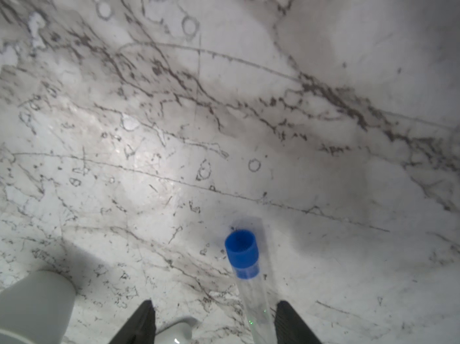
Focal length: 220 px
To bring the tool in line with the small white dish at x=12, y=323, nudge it left.
